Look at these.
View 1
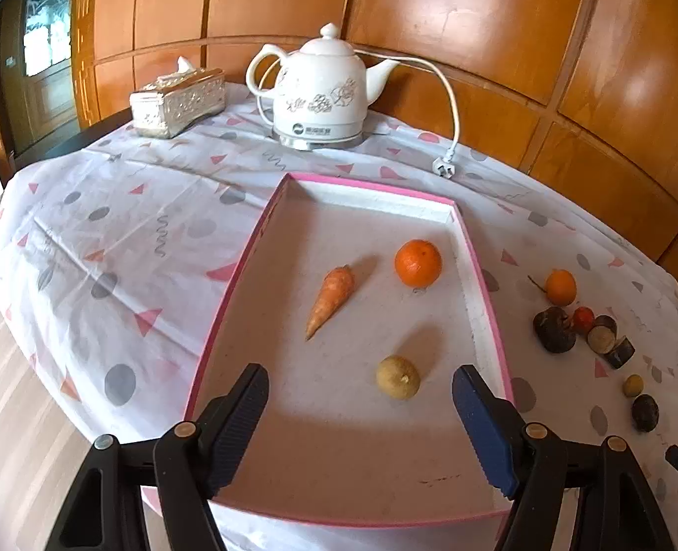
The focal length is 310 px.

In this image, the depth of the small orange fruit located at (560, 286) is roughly 0.26 m.
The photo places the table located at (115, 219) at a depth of 0.28 m.
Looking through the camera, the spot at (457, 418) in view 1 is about 0.18 m away.
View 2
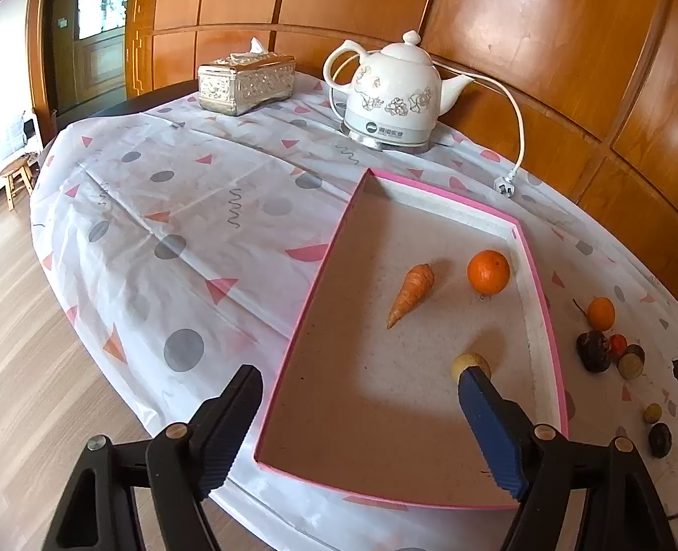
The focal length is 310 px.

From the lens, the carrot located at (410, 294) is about 0.22 m away.
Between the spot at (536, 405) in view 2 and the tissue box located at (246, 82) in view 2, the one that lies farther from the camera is the tissue box located at (246, 82) in view 2.
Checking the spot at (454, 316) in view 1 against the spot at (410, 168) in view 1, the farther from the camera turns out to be the spot at (410, 168) in view 1.
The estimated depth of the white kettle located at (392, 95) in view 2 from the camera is 0.38 m.
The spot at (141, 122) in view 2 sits 0.44 m from the camera.
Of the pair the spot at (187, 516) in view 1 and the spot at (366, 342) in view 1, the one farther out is the spot at (366, 342) in view 1.
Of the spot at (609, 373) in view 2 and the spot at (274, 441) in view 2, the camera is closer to the spot at (274, 441) in view 2.
